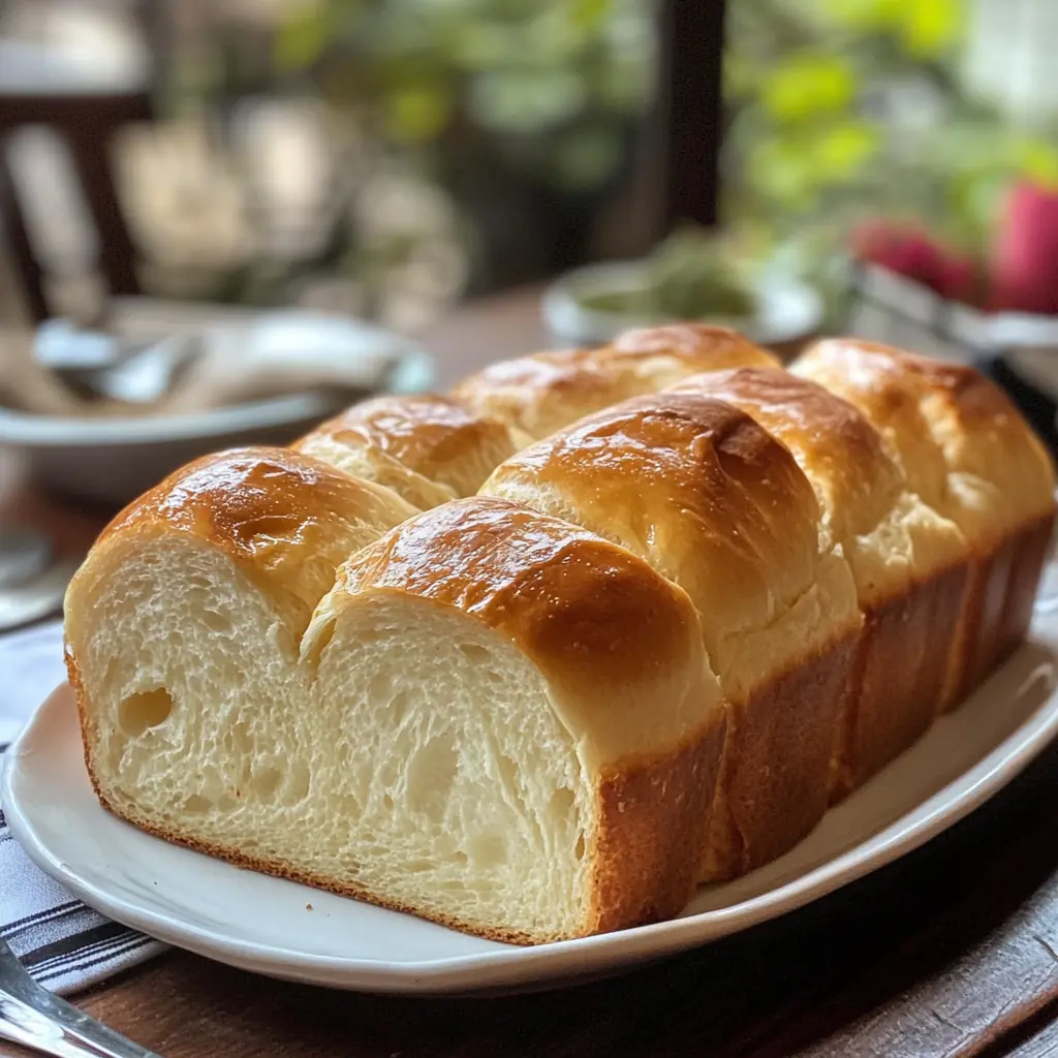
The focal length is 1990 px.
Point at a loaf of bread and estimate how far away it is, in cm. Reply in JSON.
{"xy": [562, 621], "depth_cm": 42.9}
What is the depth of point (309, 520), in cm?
46.7
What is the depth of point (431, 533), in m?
0.45
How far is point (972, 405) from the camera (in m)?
0.56
